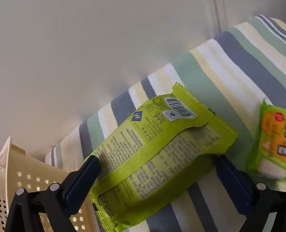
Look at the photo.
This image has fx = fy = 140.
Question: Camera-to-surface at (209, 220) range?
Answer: 3.1 in

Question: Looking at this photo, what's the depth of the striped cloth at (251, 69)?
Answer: 4.6 in

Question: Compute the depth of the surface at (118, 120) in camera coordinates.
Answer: 6.5 in

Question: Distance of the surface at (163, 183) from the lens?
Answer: 3.5 in

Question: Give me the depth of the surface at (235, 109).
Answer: 4.4 in

